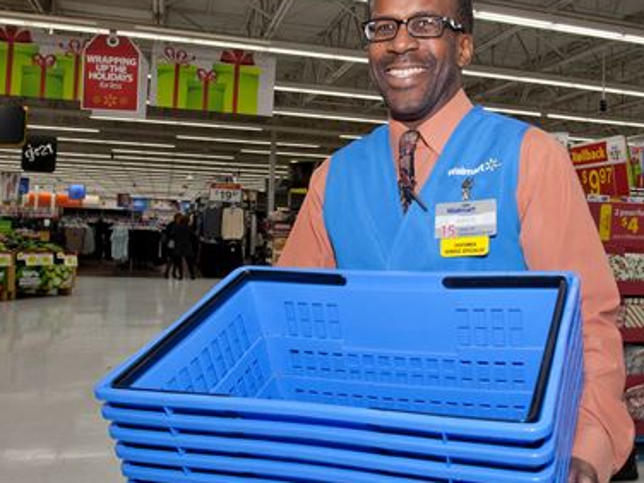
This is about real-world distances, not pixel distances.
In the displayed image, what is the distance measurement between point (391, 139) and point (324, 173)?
0.15m

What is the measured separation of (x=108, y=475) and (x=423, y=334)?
2943 mm

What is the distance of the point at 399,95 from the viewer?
1.15 meters

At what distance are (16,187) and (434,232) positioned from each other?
20.2 m

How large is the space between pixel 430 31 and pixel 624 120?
19120 mm

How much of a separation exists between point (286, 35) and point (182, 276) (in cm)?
784

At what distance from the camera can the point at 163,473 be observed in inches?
28.5

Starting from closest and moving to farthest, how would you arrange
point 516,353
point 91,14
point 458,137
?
point 516,353 → point 458,137 → point 91,14

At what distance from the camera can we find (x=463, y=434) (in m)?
0.59

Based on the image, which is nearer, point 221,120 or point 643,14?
point 643,14

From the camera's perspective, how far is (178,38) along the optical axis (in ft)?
34.8

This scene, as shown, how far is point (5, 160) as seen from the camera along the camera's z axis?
3077cm

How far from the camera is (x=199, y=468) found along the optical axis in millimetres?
703

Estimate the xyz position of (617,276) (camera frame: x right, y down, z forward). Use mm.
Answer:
(1798, 216, 4157)

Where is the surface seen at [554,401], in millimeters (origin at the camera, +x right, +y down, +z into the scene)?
(210, 145, 613)

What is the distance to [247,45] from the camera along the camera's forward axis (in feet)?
35.9

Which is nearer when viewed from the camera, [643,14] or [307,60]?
[643,14]

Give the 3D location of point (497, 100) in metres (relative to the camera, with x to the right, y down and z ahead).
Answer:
(4.87, -3.92, 19.00)

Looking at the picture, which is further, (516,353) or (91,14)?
(91,14)

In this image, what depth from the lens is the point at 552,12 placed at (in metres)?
9.76

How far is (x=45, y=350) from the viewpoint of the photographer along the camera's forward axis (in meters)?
6.86

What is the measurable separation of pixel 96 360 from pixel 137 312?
413 centimetres

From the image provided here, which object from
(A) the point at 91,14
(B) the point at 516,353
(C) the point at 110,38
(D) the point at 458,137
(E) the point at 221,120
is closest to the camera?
(B) the point at 516,353
